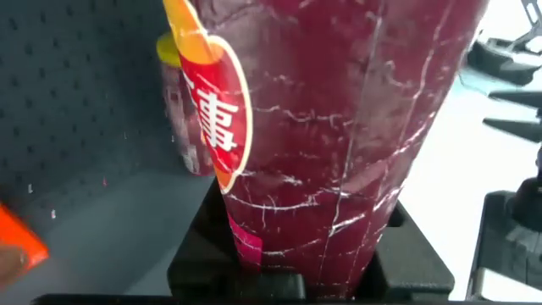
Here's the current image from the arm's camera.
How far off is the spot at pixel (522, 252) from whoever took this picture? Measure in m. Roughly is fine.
~0.36 metres
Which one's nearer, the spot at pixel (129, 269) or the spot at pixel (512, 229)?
the spot at pixel (129, 269)
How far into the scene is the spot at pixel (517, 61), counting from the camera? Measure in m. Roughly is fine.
~1.01 metres
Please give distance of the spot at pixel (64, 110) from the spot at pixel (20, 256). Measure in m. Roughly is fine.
~0.15 metres
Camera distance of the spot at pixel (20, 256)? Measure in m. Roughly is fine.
~0.27 metres
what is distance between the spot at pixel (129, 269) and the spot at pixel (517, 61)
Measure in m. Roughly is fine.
~1.36 metres
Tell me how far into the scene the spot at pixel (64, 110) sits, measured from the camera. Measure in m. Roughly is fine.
~0.28 metres
